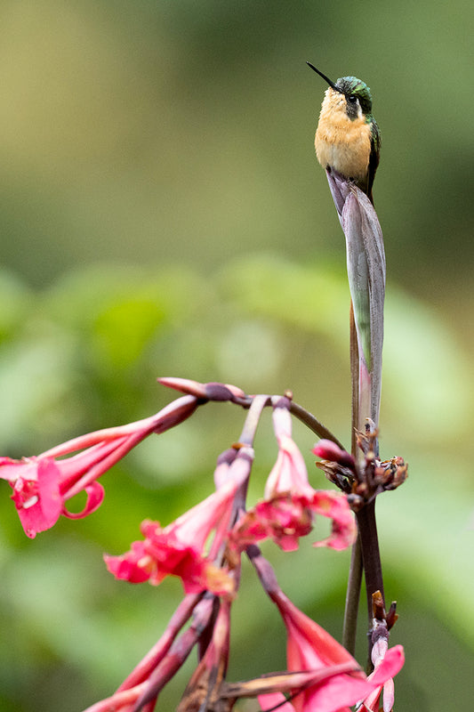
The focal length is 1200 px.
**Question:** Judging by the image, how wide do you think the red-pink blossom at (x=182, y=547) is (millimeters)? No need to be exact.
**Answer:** 38 mm.

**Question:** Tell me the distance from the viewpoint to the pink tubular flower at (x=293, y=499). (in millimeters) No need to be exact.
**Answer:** 534 mm.

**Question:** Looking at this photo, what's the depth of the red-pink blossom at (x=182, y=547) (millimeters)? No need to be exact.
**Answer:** 529 mm.

